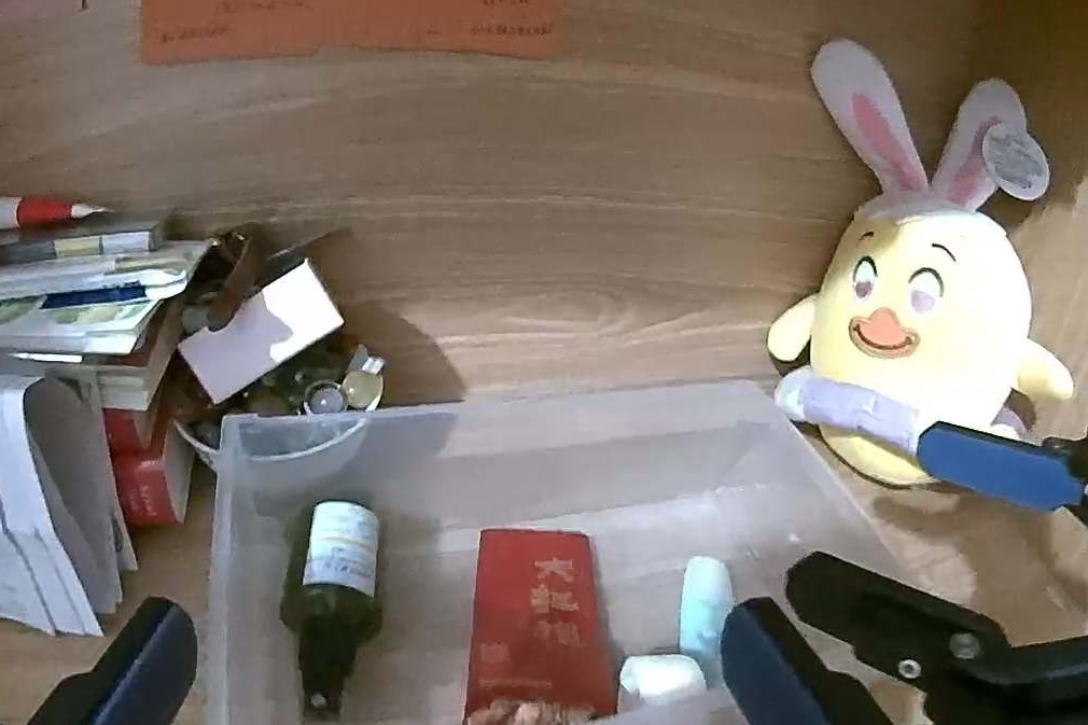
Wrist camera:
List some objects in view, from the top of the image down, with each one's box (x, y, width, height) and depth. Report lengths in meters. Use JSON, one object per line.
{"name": "yellow plush toy", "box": [768, 41, 305, 445], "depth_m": 0.304}
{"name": "dark green bottle", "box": [280, 500, 102, 219], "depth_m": 0.245}
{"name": "light blue tube", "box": [679, 556, 56, 133], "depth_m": 0.280}

